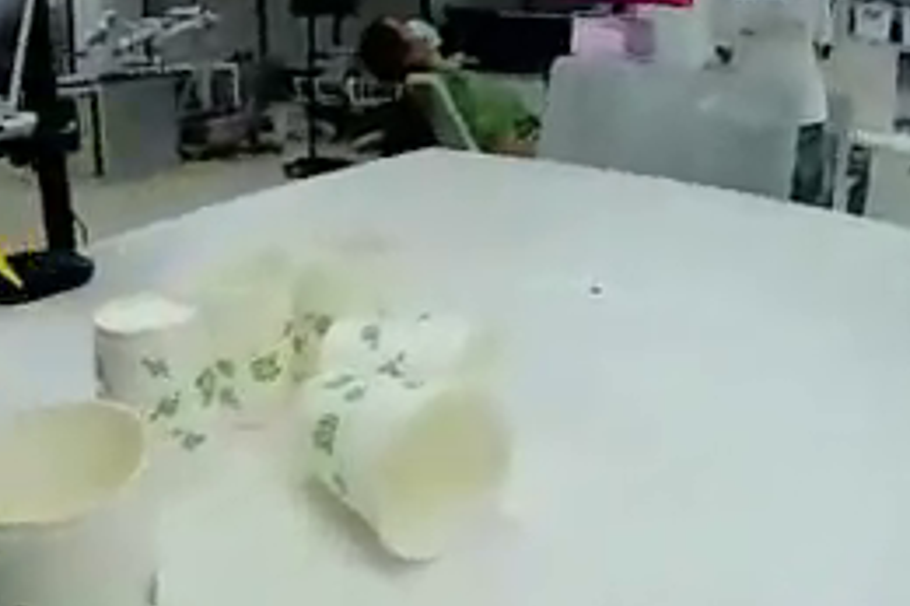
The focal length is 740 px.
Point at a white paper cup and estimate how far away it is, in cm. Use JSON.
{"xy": [148, 341], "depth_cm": 32.4}
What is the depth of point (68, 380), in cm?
46.6
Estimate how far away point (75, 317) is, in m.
0.572
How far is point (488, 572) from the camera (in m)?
0.294
